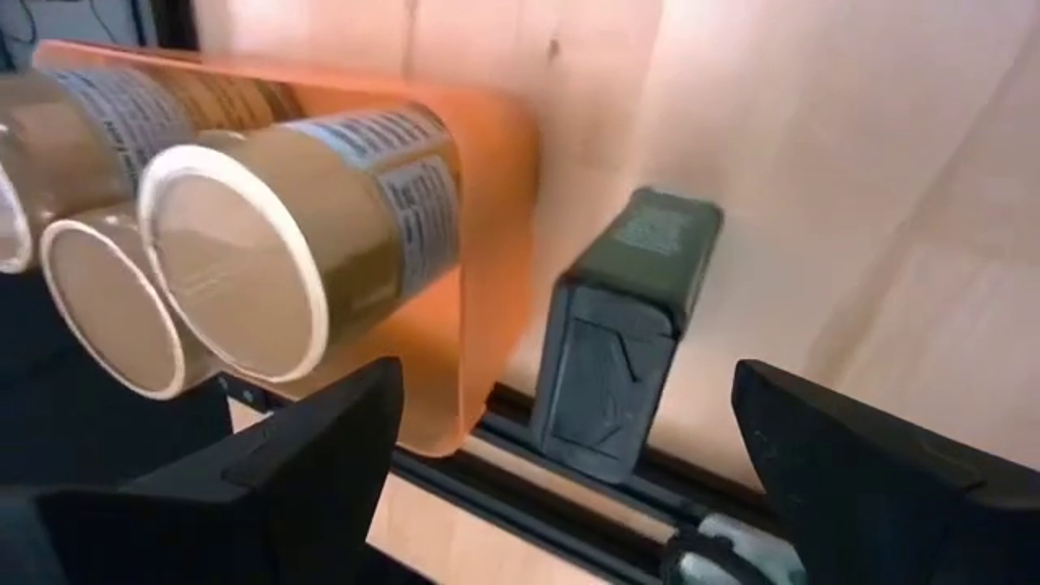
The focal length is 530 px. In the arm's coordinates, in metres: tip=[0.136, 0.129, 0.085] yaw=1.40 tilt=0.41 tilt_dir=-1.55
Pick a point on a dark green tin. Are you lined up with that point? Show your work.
Dark green tin: at (626, 351)
Going straight down, the gripper lands at: (597, 348)
Offset right in the image ≈ 0.007 m
Offset up in the image ≈ 0.000 m
Image right, in the arm's axes = (cos(yaw), sin(yaw)) = (cos(1.40), sin(1.40)) = (0.170, 0.985)
Image up, in the arm's axes = (-sin(yaw), cos(yaw)) = (-0.985, 0.170)
Move = offset right × image right + offset up × image up = 0.007 × (0.170, 0.985) + 0.000 × (-0.985, 0.170) = (0.001, 0.007) m
Goal = tip + move = (0.136, 0.129) + (0.001, 0.007) = (0.137, 0.136) m
Distance to move = √(0.001² + 0.007²) = 0.007 m
Lined up (within 0.02 m)? 0.007 < 0.02, so yes
